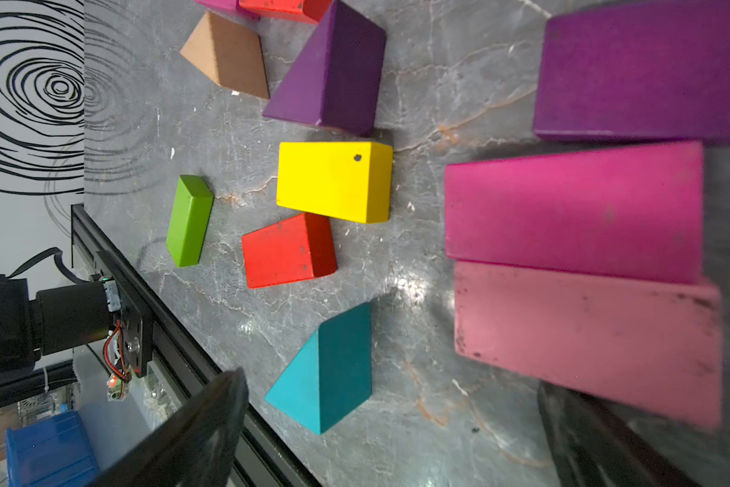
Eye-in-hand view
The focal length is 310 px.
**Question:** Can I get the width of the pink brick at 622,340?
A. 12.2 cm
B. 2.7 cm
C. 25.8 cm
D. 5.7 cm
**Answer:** B

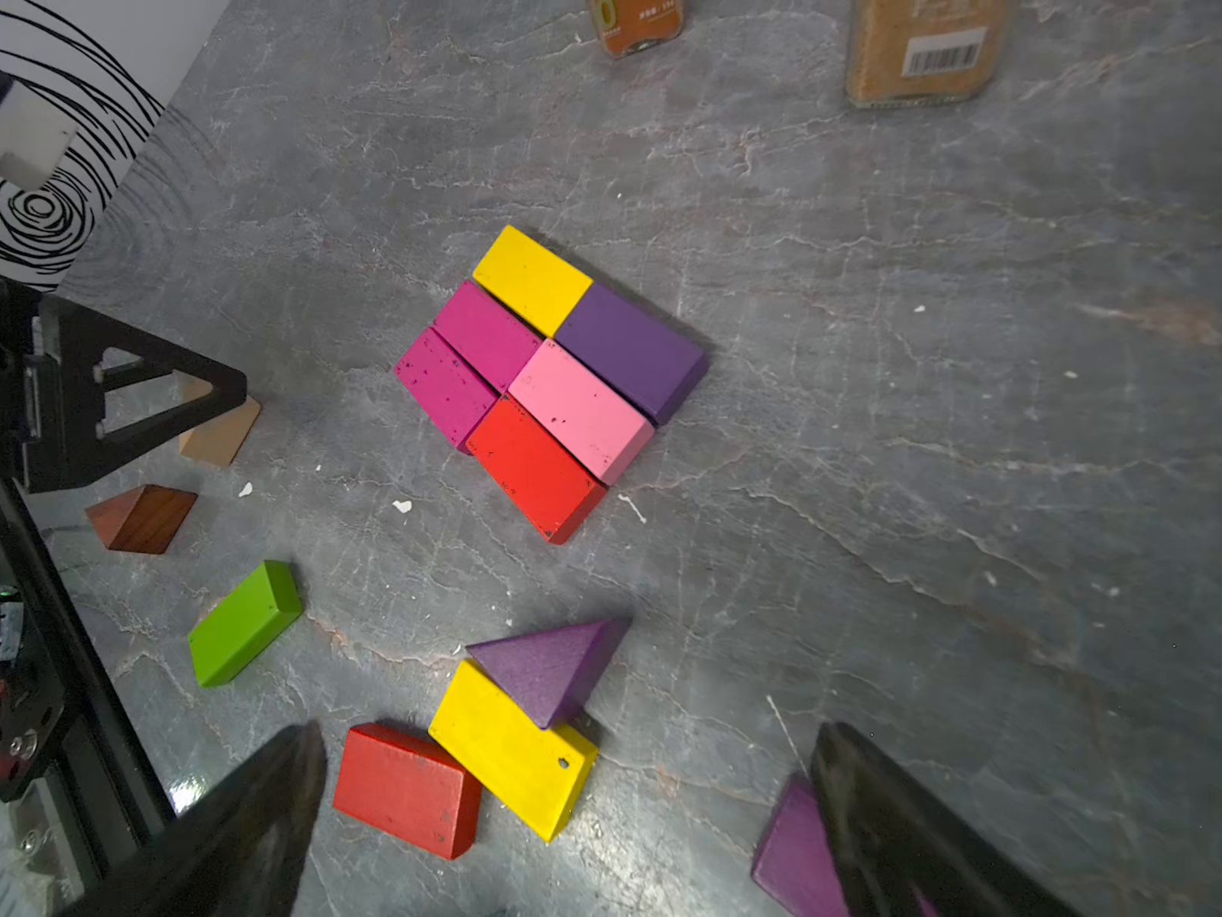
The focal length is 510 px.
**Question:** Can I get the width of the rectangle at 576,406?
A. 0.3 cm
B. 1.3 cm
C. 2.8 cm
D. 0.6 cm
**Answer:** C

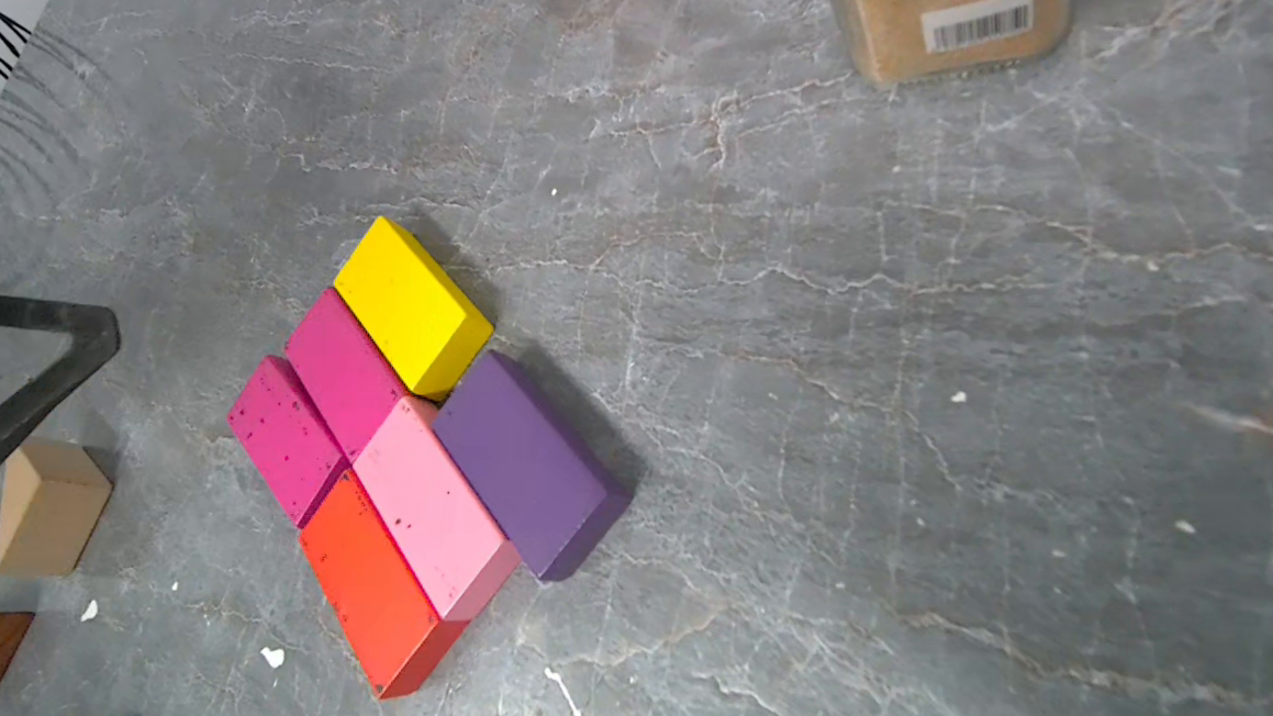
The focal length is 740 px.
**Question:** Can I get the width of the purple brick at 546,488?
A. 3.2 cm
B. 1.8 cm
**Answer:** A

